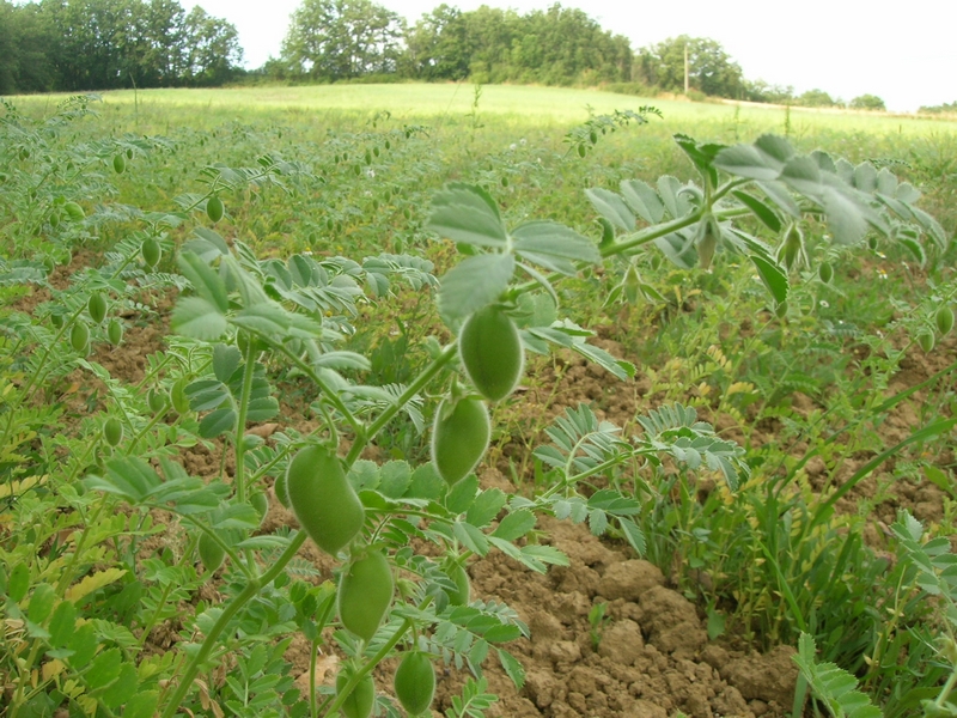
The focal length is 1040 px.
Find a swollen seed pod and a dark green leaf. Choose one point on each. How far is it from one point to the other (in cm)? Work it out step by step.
Swollen seed pod: at (323, 499), depth ≈ 22.1 cm
Dark green leaf: at (554, 242), depth ≈ 20.4 cm
Offset in the image plane ≈ 7.2 cm
Depth offset = 22.1 − 20.4 = 1.7 cm
Straight-line distance = √(offset in the image plane² + depth offset²) = √(7.2² + 1.7²) = 7.4 cm
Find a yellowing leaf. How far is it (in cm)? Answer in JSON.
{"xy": [93, 583], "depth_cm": 31.0}
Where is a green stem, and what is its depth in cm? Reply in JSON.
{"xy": [243, 423], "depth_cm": 24.6}
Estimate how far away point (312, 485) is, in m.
0.221
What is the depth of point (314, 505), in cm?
22.1
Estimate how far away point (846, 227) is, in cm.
19.2
